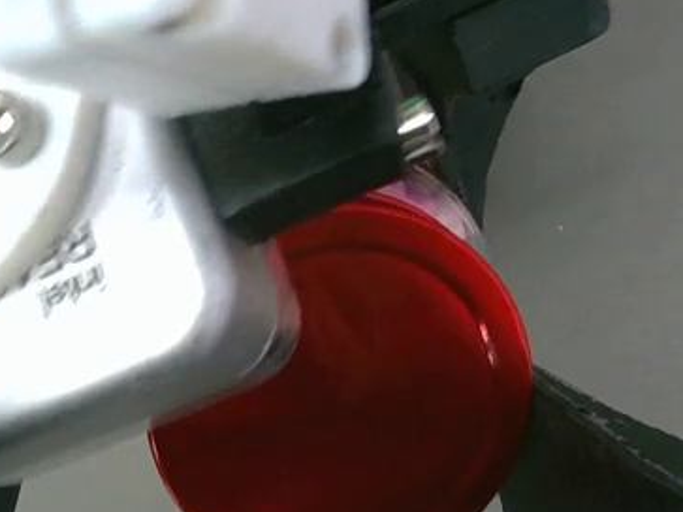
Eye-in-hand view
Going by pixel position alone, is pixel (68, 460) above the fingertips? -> No.
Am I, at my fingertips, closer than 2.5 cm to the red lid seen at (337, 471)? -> No.
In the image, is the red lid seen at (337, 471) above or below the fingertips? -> Below.
